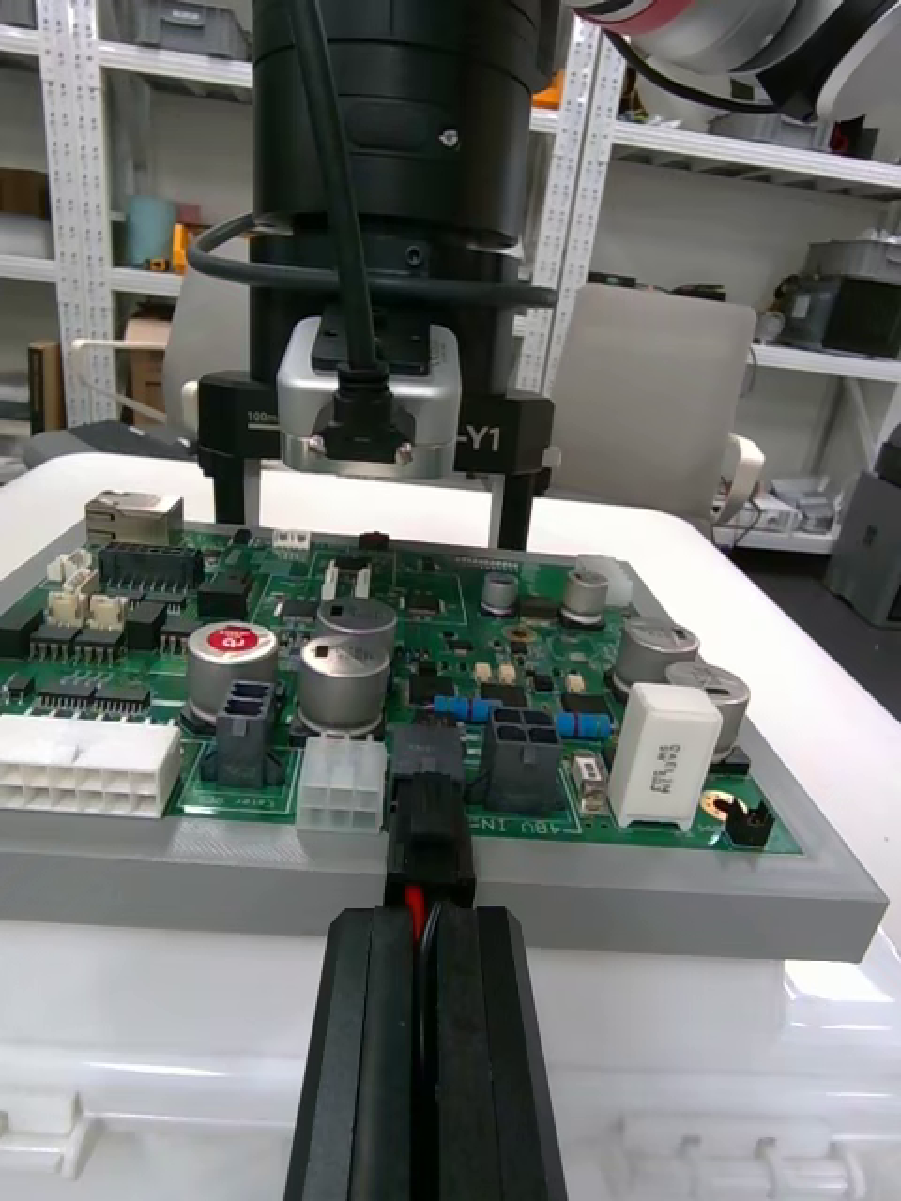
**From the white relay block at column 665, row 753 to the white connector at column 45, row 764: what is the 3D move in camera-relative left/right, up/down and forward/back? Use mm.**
100 left, 1 down, 5 back

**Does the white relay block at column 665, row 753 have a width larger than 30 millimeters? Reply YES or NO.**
NO

